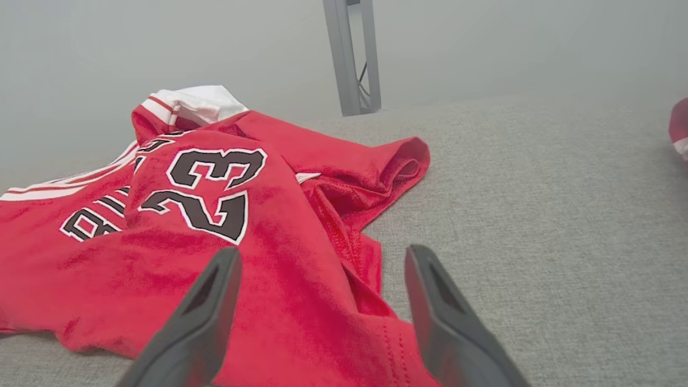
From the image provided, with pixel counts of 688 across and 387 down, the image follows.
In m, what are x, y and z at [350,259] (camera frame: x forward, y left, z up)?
(0.213, -0.003, -0.035)

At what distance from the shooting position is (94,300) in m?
0.215

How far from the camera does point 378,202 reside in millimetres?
261

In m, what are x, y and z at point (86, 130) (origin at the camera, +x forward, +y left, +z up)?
(0.728, 0.475, 0.117)

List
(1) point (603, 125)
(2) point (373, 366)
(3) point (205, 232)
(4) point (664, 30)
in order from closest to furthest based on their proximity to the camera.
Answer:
(2) point (373, 366) → (3) point (205, 232) → (1) point (603, 125) → (4) point (664, 30)

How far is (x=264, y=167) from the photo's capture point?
0.888 feet

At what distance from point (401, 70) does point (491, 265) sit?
52.4 cm

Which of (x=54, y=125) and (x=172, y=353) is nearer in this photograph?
(x=172, y=353)

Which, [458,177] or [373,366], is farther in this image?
[458,177]

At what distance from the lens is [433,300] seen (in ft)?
0.273

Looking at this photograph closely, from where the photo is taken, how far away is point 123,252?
231mm

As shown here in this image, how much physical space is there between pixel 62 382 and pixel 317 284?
0.451 ft

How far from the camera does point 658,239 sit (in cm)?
21.1

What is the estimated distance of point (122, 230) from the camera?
0.254 meters

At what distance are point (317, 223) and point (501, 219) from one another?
0.107 metres

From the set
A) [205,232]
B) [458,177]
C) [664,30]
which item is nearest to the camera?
[205,232]

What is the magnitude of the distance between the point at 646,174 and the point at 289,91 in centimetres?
53.7

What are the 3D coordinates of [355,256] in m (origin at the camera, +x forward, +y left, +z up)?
(0.215, -0.006, -0.033)

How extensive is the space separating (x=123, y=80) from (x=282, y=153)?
1.711ft

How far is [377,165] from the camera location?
0.260m

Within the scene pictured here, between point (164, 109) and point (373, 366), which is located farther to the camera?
point (164, 109)

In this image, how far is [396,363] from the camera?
0.150 metres

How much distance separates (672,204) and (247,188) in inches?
9.71
